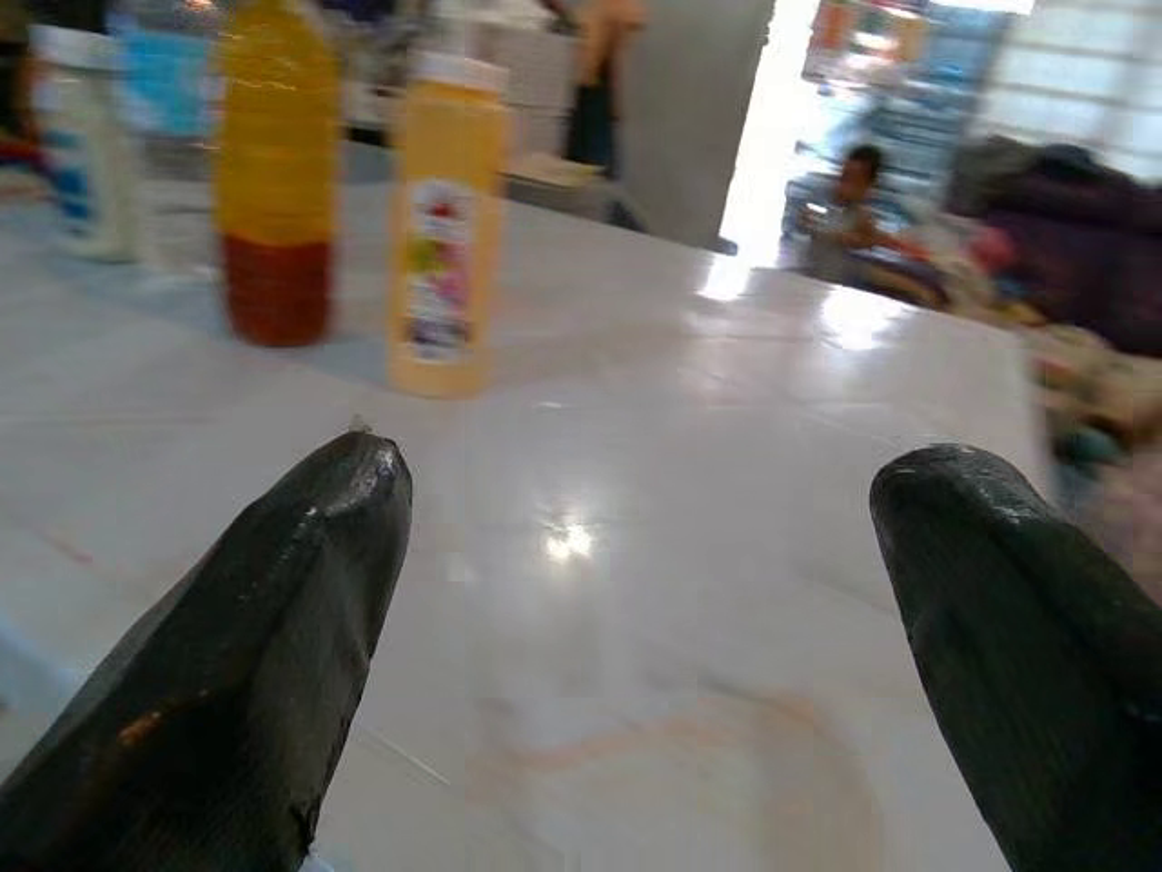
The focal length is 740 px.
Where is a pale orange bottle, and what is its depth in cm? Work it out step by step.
Pixel: (443, 227)
Edge pixels: (435, 397), (459, 54)
Size in the image = √((459 − 435)² + (397 − 54)²) = 344 px
True size ≈ 16.3 cm
Distance from the camera = focal length × true size ÷ size in the image = 740 × 16.3 ÷ 344 = 35.1 cm
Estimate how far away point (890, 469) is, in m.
0.098
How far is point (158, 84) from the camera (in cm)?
42.2
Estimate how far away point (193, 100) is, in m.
0.431
